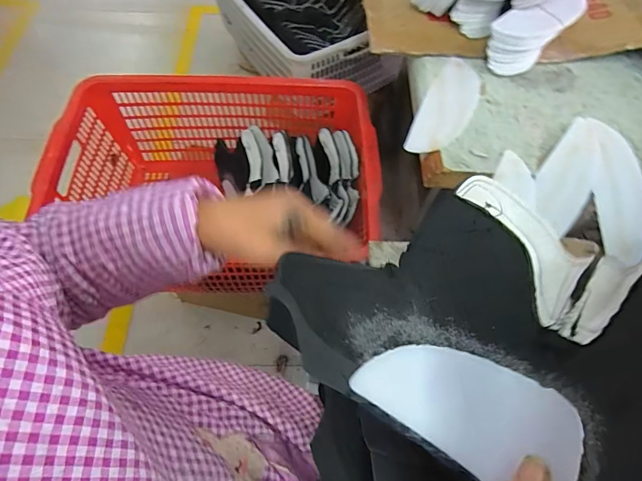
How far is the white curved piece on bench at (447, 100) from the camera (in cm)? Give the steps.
Edge pixels: (464, 61), (418, 154)
Real size: about 15.4 cm
Apparent size = sqrt((464 - 418)^2 + (154 - 61)^2) = 104 px
Focal length: about 400 px
Depth = focal length * real size / apparent size = 400 * 15.4 / 104 = 59.2 cm
